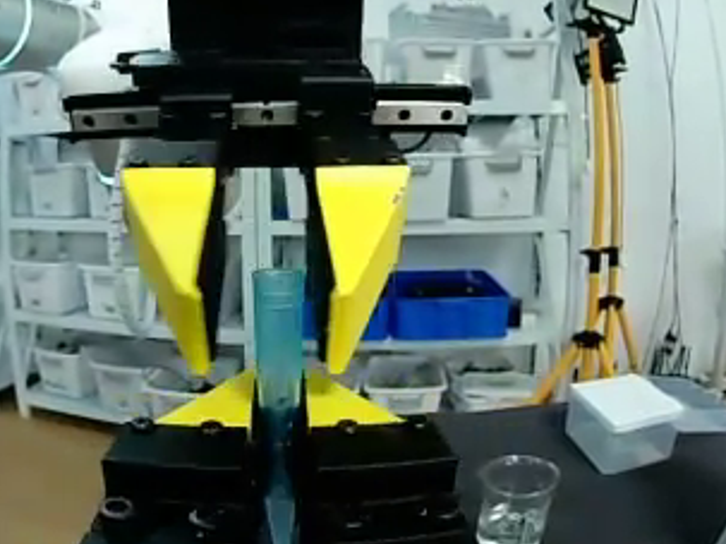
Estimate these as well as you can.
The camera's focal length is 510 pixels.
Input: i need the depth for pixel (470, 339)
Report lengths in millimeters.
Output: 1758 mm.
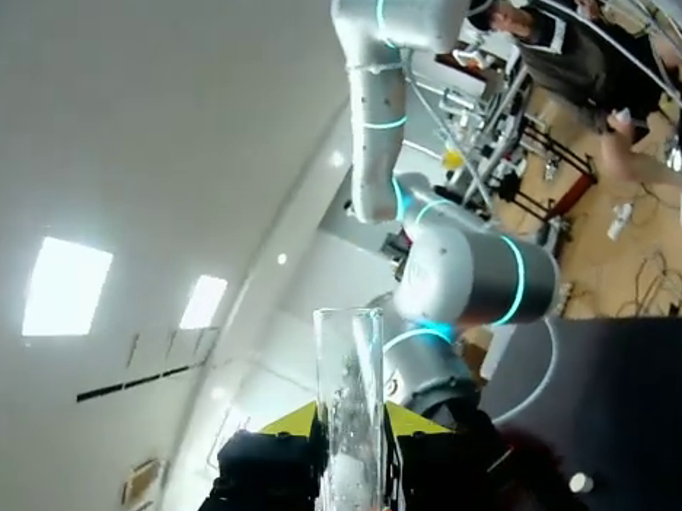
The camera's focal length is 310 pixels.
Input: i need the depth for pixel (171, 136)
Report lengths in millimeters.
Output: 1711 mm.
